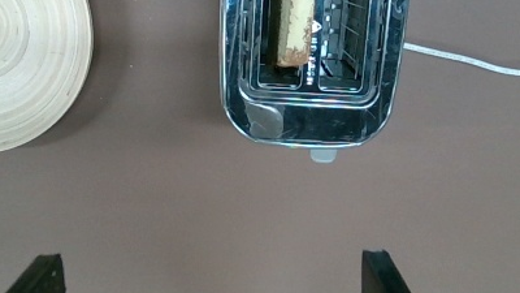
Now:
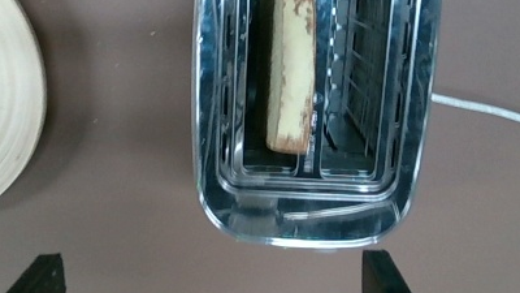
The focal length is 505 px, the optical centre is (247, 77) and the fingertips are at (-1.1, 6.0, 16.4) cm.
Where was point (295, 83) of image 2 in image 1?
[300, 7]
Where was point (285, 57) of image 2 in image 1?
out of view
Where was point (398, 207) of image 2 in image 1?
[380, 116]
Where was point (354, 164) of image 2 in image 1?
[346, 84]
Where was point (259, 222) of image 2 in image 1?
[270, 127]
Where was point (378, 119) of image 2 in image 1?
[364, 45]
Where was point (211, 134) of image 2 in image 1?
[234, 56]
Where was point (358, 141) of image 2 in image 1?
[350, 73]
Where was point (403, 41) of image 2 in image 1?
out of view
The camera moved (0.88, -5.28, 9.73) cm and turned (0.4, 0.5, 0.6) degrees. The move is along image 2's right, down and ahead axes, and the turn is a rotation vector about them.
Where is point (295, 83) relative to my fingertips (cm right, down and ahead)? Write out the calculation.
In image 1: (300, 7)
Lens distortion: small
Without the rotation = (300, 7) rotated by (-0.4, -0.5, -0.6) degrees = (295, 10)
Parallax in y = 10 - 83 = -73 px
Pixels from centre = 10 - 77 = -67 px
Depth = (focal length * move down - pixels from centre * move ahead) / parallax = (505 * (-5.28) - (-67) * 9.73) / (-73) = (-2666.4 - (-651.91)) / (-73) = -2014.49 / (-73) = 27.6 cm
Right of the camera = (x - centre x) * depth / focal length = (295 - 247) * 27.6 / 505 = 2.6 cm
Down from the camera = (y - centre y) * depth / focal length = (83 - 77) * 27.6 / 505 = 0.3 cm
Offset = (right, down, depth) - fingertips = (2.6, 0.3, 27.6) - (-1.1, 6.0, 16.4) = (3.7, -5.7, 11.2) cm
If I closed now, would that point be between the fingertips? no
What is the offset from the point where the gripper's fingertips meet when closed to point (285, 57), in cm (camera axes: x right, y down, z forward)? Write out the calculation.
In image 1: out of view, so can't triangulate
Estimated depth: about 27.8 cm
Right of the camera = (x - centre x) * depth / focal length = (285 - 247) * 27.8 / 505 = 2.1 cm
Down from the camera = (y - centre y) * depth / focal length = (57 - 77) * 27.8 / 505 = -1.1 cm
Offset = (right, down, depth) - fingertips = (2.1, -1.1, 27.8) - (-1.1, 6.0, 16.4) = (3.2, -7.1, 11.4) cm
If I closed now, would that point be between the fingertips? no
